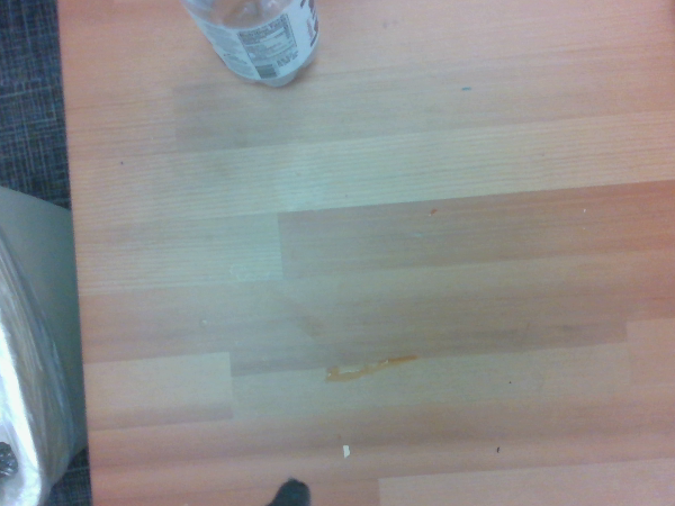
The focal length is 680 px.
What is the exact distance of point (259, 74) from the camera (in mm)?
467

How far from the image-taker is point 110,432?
0.499 m

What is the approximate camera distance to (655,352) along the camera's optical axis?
497 millimetres

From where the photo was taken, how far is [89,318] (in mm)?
504

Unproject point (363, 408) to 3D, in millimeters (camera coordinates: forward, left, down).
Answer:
(497, -19, 113)

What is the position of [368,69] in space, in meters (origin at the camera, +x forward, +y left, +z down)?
(0.508, -0.023, -0.137)

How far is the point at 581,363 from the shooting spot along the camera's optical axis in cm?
49.7

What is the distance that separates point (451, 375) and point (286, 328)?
0.410 ft

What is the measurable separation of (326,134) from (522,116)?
0.145 m

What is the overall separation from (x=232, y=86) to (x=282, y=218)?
0.106 metres

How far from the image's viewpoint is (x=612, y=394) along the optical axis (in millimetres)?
495

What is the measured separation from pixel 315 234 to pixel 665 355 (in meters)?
0.267

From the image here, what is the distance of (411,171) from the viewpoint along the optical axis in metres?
0.504

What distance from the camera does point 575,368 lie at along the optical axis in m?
0.496

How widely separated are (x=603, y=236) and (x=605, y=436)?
0.472 feet

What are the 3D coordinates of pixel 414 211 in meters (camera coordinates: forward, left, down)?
(0.503, -0.057, -0.030)

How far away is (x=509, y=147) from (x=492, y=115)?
0.027 meters

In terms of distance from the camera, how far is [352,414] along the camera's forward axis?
497mm
